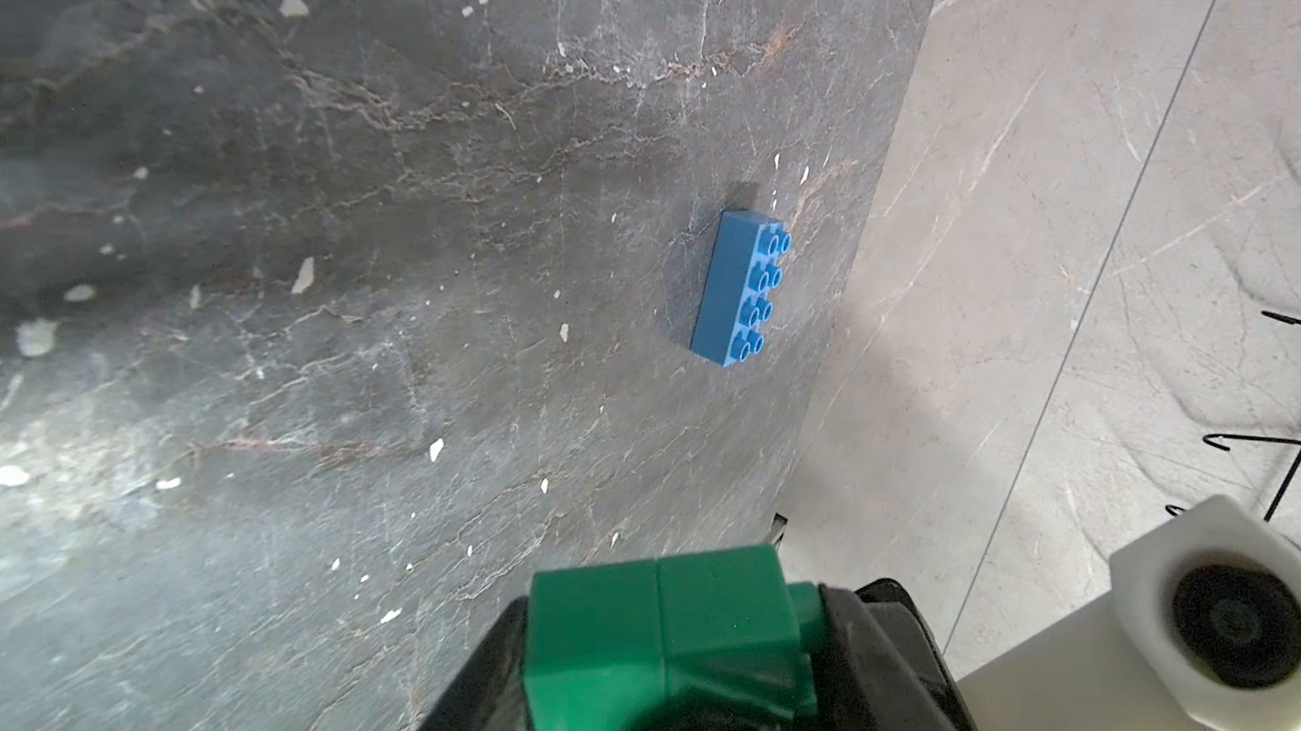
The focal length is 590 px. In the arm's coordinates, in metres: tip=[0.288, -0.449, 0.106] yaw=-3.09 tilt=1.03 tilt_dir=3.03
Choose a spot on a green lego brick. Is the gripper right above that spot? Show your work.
Green lego brick: at (660, 654)
Where the gripper would land: (353, 421)
Offset right in the picture ≈ -0.012 m, ignoring height (the point only appears right of the landing spot because of the viewpoint)
Offset up in the picture ≈ 0.020 m, ignoring height (the point only appears below the landing spot because of the viewpoint)
Picture right, in the arm's axes = (cos(yaw), sin(yaw)) = (cos(-3.09), sin(-3.09)) = (-0.999, -0.052)
Picture up, in the arm's axes = (-sin(yaw), cos(yaw)) = (0.052, -0.999)
Move = offset right × picture right + offset up × picture up = -0.012 × (-0.999, -0.052) + 0.020 × (0.052, -0.999) = (0.013, -0.019) m
Goal = tip + move = (0.288, -0.449) + (0.013, -0.019) = (0.301, -0.468) m
Distance to move = √(0.013² + (-0.019)²) = 0.023 m
Lined up (within 0.02 m)? 0.023 ≥ 0.02, so no
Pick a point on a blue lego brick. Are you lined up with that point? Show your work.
Blue lego brick: at (735, 290)
Where the gripper would land: (353, 421)
Offset right in the picture ≈ 0.151 m
Offset up in the picture ≈ -0.048 m, ignoring height (the point only appears above the landing spot because of the viewpoint)
Picture right, in the arm's axes = (cos(yaw), sin(yaw)) = (cos(-3.09), sin(-3.09)) = (-0.999, -0.052)
Picture up, in the arm's axes = (-sin(yaw), cos(yaw)) = (0.052, -0.999)
Move = offset right × picture right + offset up × picture up = 0.151 × (-0.999, -0.052) + (-0.048) × (0.052, -0.999) = (-0.153, 0.040) m
Goal = tip + move = (0.288, -0.449) + (-0.153, 0.040) = (0.135, -0.409) m
Distance to move = √((-0.153)² + 0.040²) = 0.158 m
Lined up (within 0.02 m)? 0.158 ≥ 0.02, so no
